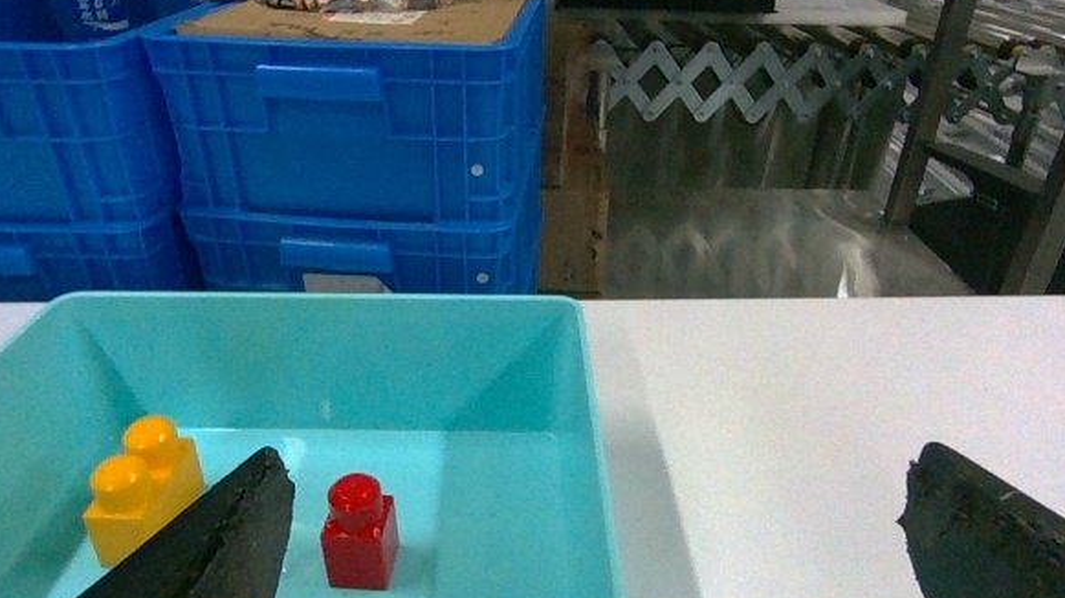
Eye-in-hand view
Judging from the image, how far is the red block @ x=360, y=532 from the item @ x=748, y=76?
About 1.381 m.
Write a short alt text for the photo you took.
Two toy building blocks sit in an open bin on a white table, with stacked crates and metal equipment behind.
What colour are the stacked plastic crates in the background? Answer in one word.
Blue
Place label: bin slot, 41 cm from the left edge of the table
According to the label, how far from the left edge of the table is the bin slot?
The label says the bin slot is 41 cm from the left edge of the table.
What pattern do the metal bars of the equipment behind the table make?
They make a criss-cross lattice of diamond shapes.
